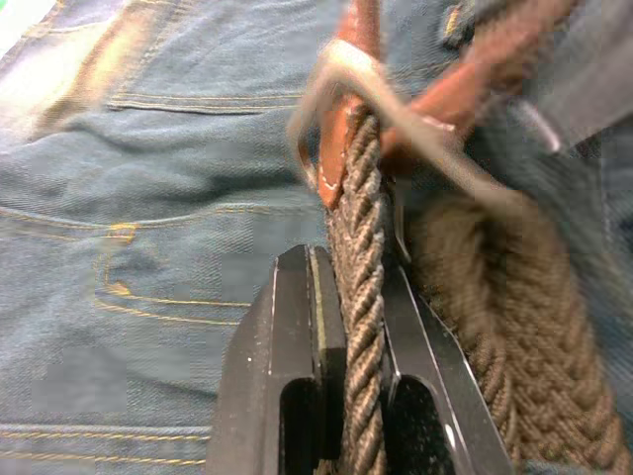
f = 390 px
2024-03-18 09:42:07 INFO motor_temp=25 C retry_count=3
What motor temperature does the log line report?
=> The log line reports a motor temperature of 25 C.
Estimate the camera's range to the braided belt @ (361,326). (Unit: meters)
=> 0.060
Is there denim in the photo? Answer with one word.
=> Yes
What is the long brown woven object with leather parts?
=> It is a braided belt.
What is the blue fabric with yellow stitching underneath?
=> The blue stitched fabric is underneath the gripper and the braided belt.
